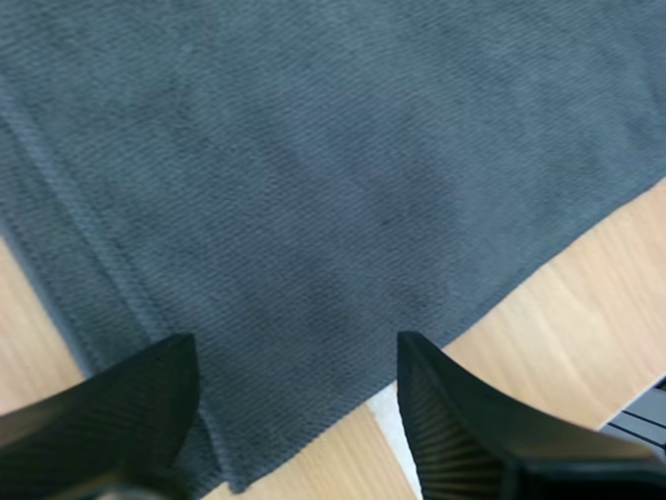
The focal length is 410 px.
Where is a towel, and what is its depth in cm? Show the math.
Position in the image: (333, 156)
Endpoints: (14, 246), (565, 246)
Apparent size = 565 - 14 = 551 px
Real size ≈ 19.6 cm
Distance from the camera = focal length · real size / apparent size = 410 · 19.6 / 551 = 14.6 cm
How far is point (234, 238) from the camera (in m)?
0.13
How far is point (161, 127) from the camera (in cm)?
12.8
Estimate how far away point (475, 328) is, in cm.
16.2
